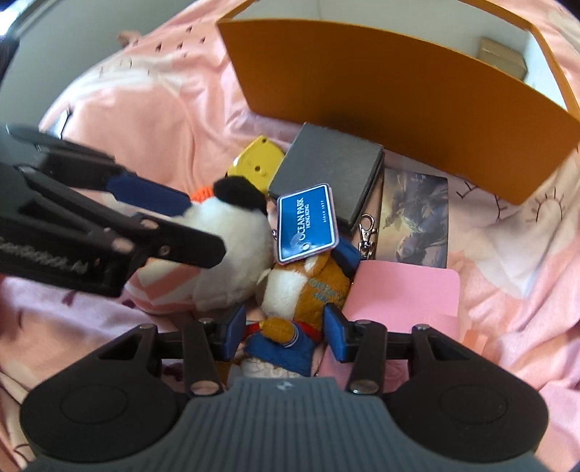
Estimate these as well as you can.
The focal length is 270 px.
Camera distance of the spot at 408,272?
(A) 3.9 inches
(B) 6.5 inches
B
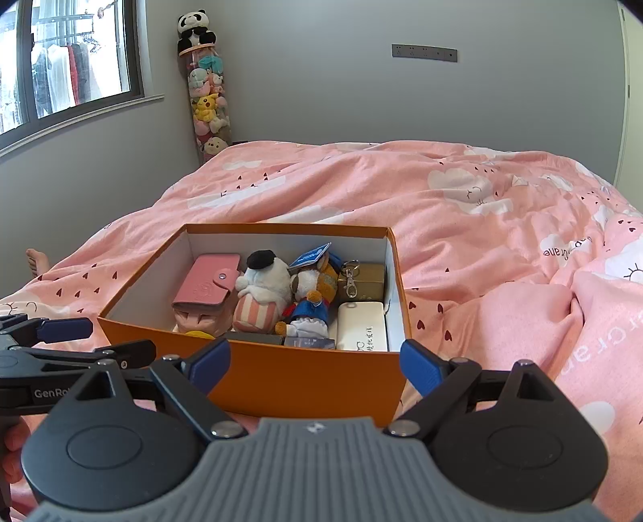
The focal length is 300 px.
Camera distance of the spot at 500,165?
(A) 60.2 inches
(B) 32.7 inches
B
